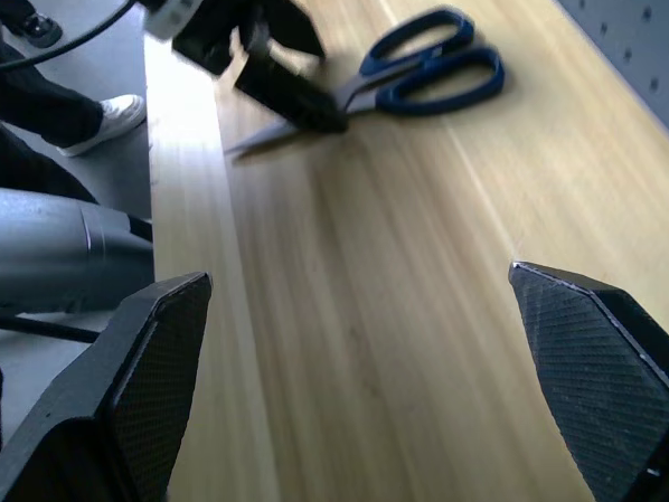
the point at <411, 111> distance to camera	0.261 m.
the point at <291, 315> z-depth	0.224 m.
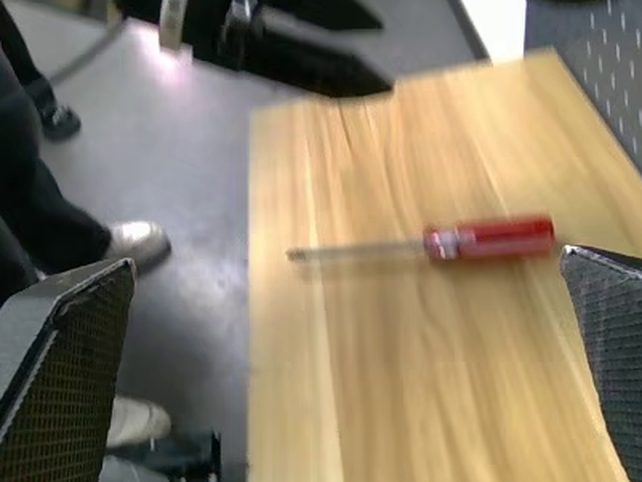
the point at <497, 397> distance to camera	0.353 m.
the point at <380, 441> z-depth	0.348 m.
